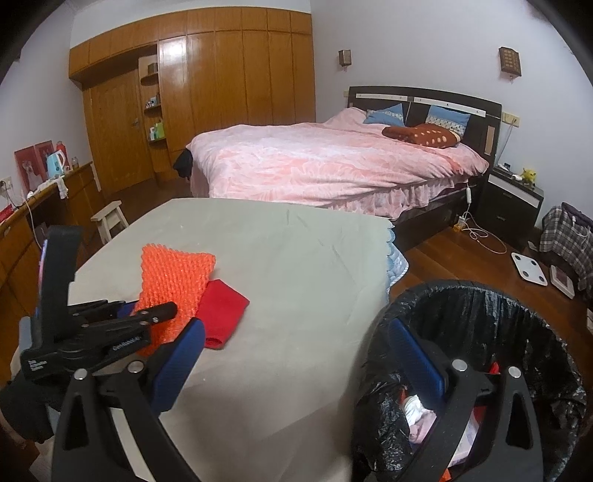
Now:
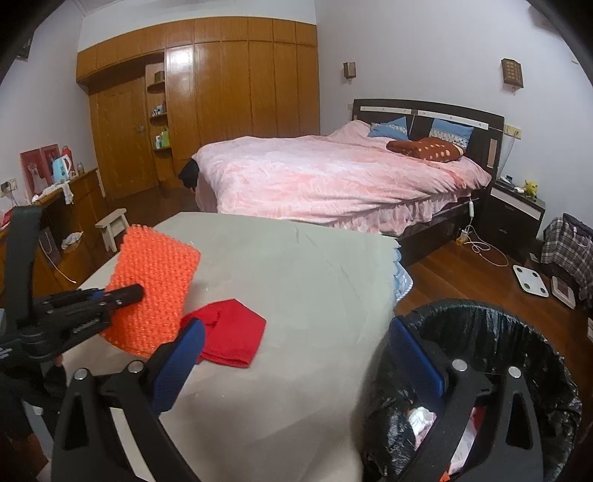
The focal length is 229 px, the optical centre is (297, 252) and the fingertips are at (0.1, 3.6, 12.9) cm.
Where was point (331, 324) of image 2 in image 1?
[320, 305]
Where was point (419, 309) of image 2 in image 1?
[414, 288]
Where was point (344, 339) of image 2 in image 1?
[334, 321]
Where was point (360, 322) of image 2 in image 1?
[352, 303]
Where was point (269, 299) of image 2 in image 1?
[257, 282]
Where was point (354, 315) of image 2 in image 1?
[346, 297]
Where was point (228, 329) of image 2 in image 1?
[209, 310]
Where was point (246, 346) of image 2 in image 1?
[225, 326]
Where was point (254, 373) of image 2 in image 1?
[237, 356]
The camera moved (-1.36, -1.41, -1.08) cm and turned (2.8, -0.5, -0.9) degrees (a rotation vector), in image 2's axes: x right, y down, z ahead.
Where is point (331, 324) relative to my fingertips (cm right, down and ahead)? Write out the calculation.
Match in image 1: (320, 305)
Lens distortion: too large to triangulate
Estimated depth: about 26.2 cm
Right of the camera: about 4.1 cm
Down from the camera: about 8.6 cm
Offset = (right, down, depth) - fingertips = (4.1, 8.6, 26.2) - (0.1, 3.6, 12.9) = (4.0, 5.0, 13.3) cm
Would the fingertips close on that exact spot? no
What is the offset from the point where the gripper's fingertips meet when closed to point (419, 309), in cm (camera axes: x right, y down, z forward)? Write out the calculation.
Match in image 1: (414, 288)
Lens distortion: too large to triangulate
Estimated depth: about 25.3 cm
Right of the camera: about 15.6 cm
Down from the camera: about 7.2 cm
Offset = (right, down, depth) - fingertips = (15.6, 7.2, 25.3) - (0.1, 3.6, 12.9) = (15.5, 3.6, 12.4) cm
Would the fingertips close on that exact spot? no
